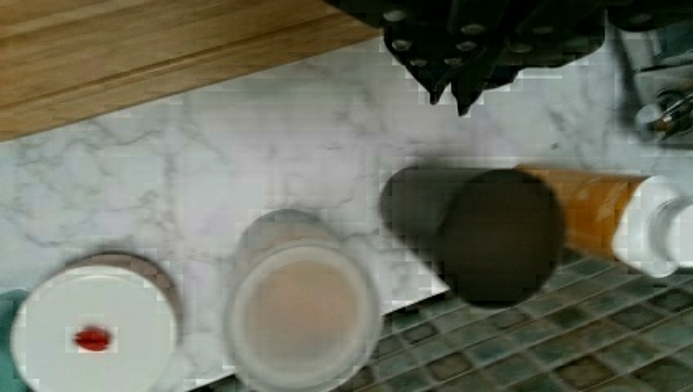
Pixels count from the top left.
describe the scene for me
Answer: Blurry top-down view of a white marble-look surface with several containers lined up near a tiled area. There's a round white lid with a red mark, a translucent-looking container, a dark cylinder and an orange bottle with a white cap. A wooden surface is at upper left and black gripper fingers poke in from the top.
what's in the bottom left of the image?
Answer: It's a round container with a white lid that has a red mark in the middle.
What distance is the marble counter at [245, 172] from the camera at?
Answer: ~0.440 m
Guess how far point [582, 365] is from the lens.
Answer: ~0.348 m
For point [169, 62] and point [574, 154], whose distance to the camera is larger?
Answer: point [574, 154]
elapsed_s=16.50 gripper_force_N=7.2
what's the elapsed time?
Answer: 16.50 s
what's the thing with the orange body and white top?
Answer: an orange bottle with a white cap
Which is closest to the camera between point [530, 110] and point [7, 147]?
Answer: point [7, 147]
